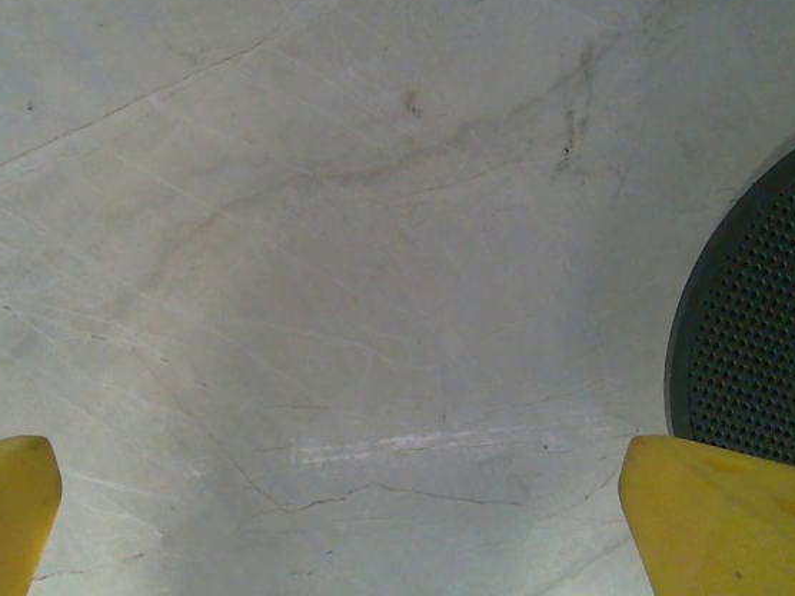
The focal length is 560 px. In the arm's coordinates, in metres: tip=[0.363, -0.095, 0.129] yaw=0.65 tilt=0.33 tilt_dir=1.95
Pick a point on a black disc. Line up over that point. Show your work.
Black disc: at (732, 382)
Where the gripper would land: (309, 311)
Gap right in the picture ≈ 0.162 m
Gap up in the picture ≈ -0.031 m
Picture right, in the arm's axes = (cos(yaw), sin(yaw)) = (cos(0.65), sin(0.65)) = (0.796, 0.605)
Picture up, in the arm's axes = (-sin(yaw), cos(yaw)) = (-0.605, 0.796)
Move = gap right × picture right + gap up × picture up = 0.162 × (0.796, 0.605) + (-0.031) × (-0.605, 0.796) = (0.148, 0.073) m
New position = tip + move = (0.363, -0.095) + (0.148, 0.073) = (0.511, -0.022) m
Distance to move = √(0.148² + 0.073²) = 0.165 m
Already lined up (within 0.02 m)? 0.165 ≥ 0.02, so no
